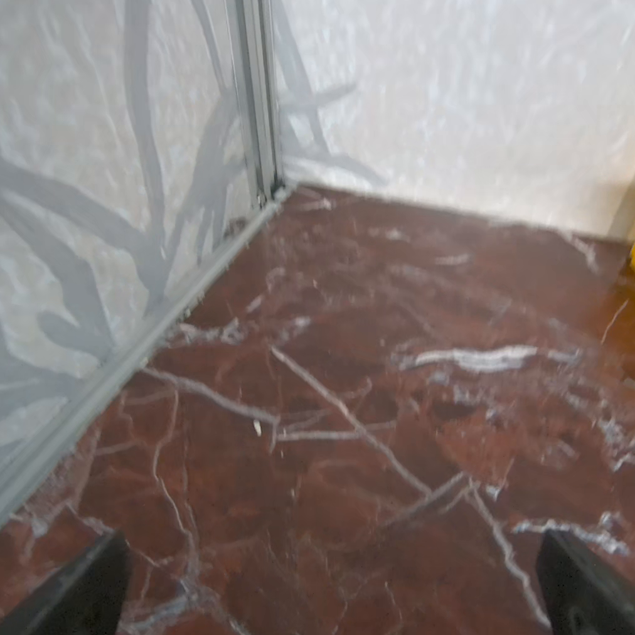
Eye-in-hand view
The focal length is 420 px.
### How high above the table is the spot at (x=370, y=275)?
Its height is 0.0 centimeters.

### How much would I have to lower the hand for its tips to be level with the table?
I'd estimate 11.8 centimeters.

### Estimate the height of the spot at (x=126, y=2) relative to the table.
It's 16.8 centimeters up.

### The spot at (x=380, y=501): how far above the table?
It's 0.0 centimeters up.

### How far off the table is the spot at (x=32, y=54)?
It's 15.5 centimeters up.

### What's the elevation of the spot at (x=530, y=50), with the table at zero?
Its height is 13.0 centimeters.

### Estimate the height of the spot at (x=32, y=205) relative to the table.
It's 8.3 centimeters up.

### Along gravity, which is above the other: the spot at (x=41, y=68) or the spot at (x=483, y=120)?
It's the spot at (x=41, y=68).

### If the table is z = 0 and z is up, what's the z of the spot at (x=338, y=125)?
It's 4.8 centimeters up.

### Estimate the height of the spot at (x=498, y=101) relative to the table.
It's 8.8 centimeters up.

